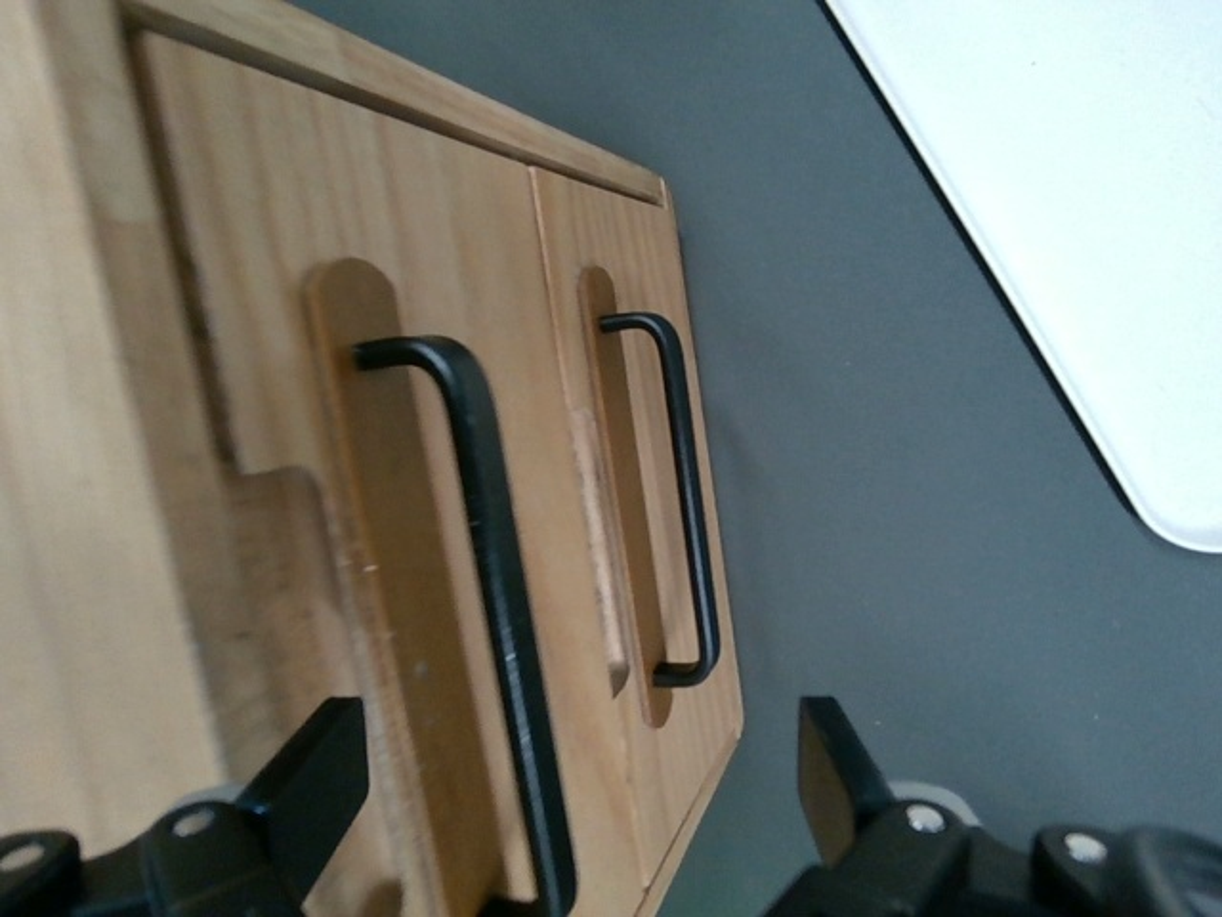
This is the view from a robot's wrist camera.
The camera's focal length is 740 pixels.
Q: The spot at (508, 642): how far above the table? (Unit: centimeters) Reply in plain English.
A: Its height is 27.2 centimetres.
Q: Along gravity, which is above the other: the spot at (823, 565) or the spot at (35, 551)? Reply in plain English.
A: The spot at (35, 551) is higher.
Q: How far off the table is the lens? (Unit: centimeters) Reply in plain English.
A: The camera is at 41.8 centimetres.
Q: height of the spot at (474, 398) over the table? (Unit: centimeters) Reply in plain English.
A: Its height is 26.6 centimetres.
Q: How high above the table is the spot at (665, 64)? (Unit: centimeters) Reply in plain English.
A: It's 0.0 centimetres up.
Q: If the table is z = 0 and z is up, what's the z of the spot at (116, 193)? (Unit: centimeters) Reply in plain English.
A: It's 32.1 centimetres up.
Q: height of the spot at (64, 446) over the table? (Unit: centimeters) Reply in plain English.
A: It's 33.3 centimetres up.
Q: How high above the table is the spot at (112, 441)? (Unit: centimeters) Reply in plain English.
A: Its height is 33.1 centimetres.
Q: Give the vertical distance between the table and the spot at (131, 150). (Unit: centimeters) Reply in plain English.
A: Its height is 31.6 centimetres.
